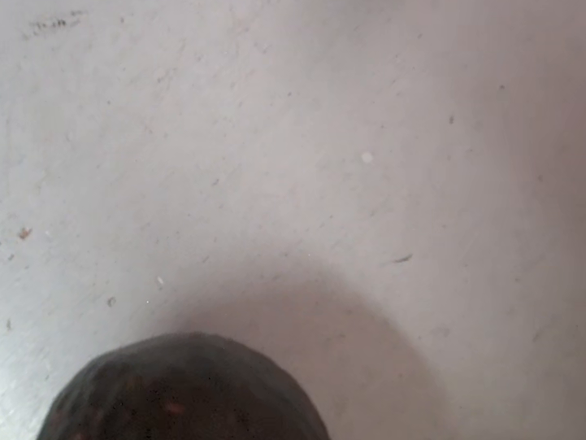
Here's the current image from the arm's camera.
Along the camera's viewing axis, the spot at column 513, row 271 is thirteen centimetres out.
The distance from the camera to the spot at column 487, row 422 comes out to thirteen centimetres.
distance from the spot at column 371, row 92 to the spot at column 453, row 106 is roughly two centimetres
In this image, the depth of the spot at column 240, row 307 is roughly twelve centimetres.
